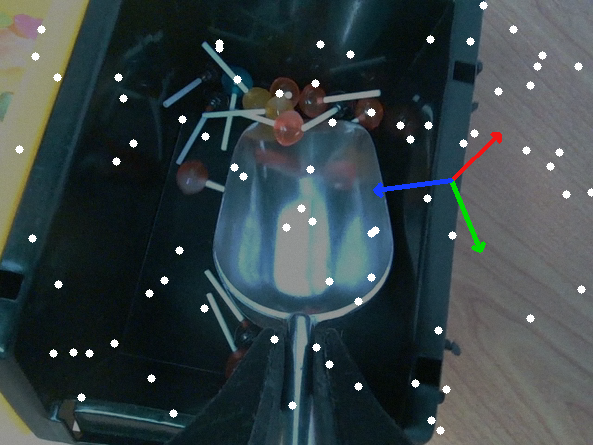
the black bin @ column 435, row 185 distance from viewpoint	4.1 inches
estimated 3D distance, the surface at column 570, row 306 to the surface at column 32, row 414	9.1 inches
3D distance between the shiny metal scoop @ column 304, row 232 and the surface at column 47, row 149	3.0 inches
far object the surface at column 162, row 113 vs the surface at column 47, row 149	the surface at column 162, row 113
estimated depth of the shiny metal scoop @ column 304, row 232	4.7 inches
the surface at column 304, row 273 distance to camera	4.4 inches
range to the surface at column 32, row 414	4.4 inches
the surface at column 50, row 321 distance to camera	4.2 inches
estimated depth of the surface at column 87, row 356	5.3 inches
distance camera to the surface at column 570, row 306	7.1 inches
